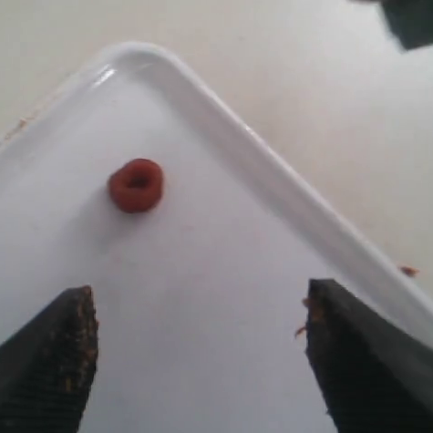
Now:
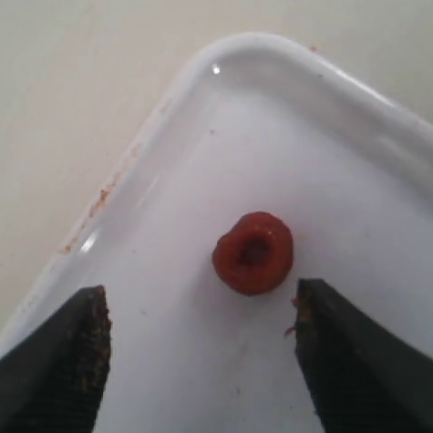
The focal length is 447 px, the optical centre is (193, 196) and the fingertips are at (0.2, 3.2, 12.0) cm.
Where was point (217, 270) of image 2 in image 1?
[110, 190]
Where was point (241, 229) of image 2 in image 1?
[132, 165]
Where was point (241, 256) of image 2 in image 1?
[130, 181]
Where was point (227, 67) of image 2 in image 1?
[132, 61]
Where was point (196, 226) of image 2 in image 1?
[92, 165]
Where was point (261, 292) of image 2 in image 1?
[140, 210]
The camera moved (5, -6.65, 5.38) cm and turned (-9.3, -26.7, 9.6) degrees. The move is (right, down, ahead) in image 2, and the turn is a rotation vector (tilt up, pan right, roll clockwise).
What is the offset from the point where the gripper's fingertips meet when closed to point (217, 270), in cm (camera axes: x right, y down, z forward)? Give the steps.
Match in image 1: (110, 190)
Lens distortion: small
With the camera's turn undone = (110, 190) rotated by (9.3, 26.7, -9.6) degrees = (316, 111)
Parallax in y = 111 - 270 = -159 px
Pixels from centre = 111 - 196 = -85 px
Depth = (focal length * move down - pixels from centre * move ahead) / parallax = (447 * (-6.65) - (-85) * 5.38) / (-159) = (-2972.55 - (-457.3)) / (-159) = -2515.25 / (-159) = 15.8 cm
Right of the camera = (x - centre x) * depth / focal length = (217 - 193) * 15.8 / 447 = 0.8 cm
Down from the camera = (y - centre y) * depth / focal length = (270 - 196) * 15.8 / 447 = 2.6 cm
From the fingertips = (right, down, depth) - fingertips = (0.8, 2.6, 15.8) - (0.2, 3.2, 12.0) = (0.6, -0.6, 3.8) cm
Would the fingertips close on that exact spot? no
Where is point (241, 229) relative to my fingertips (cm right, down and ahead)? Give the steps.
Match in image 1: (132, 165)
Lens distortion: small
With the camera's turn undone = (132, 165) rotated by (9.3, 26.7, -9.6) degrees = (335, 79)
Parallax in y = 79 - 229 = -150 px
Pixels from centre = 79 - 196 = -117 px
Depth = (focal length * move down - pixels from centre * move ahead) / parallax = (447 * (-6.65) - (-117) * 5.38) / (-150) = (-2972.55 - (-629.46)) / (-150) = -2343.09 / (-150) = 15.6 cm
Right of the camera = (x - centre x) * depth / focal length = (241 - 193) * 15.6 / 447 = 1.7 cm
Down from the camera = (y - centre y) * depth / focal length = (229 - 196) * 15.6 / 447 = 1.2 cm
From the fingertips = (right, down, depth) - fingertips = (1.7, 1.2, 15.6) - (0.2, 3.2, 12.0) = (1.5, -2.0, 3.6) cm
Would the fingertips close on that exact spot? no
